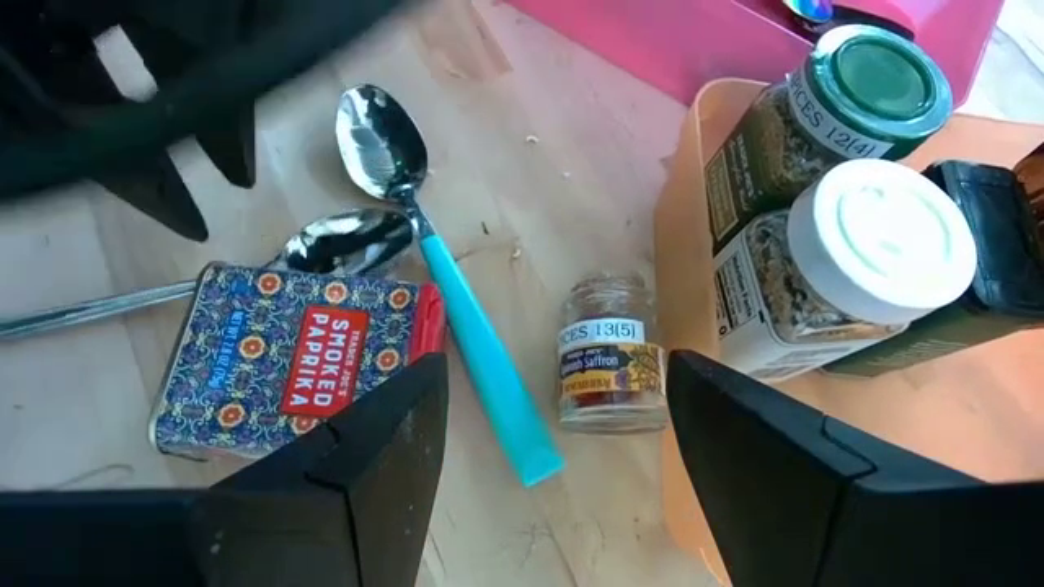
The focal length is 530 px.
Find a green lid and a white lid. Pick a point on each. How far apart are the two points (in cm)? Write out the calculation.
Green lid: pixel (878, 83), depth ≈ 15.8 cm
White lid: pixel (878, 233), depth ≈ 13.6 cm
Difference across the image ≈ 5.0 cm
Depth difference = 15.8 - 13.6 = 2.2 cm
Distance = √(difference across the image² + depth difference²) = √(5.0² + 2.2²) = 5.5 cm
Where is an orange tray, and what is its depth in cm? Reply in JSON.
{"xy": [955, 408], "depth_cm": 23.8}
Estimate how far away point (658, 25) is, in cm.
26.6
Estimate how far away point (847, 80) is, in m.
0.157
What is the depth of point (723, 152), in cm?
21.3
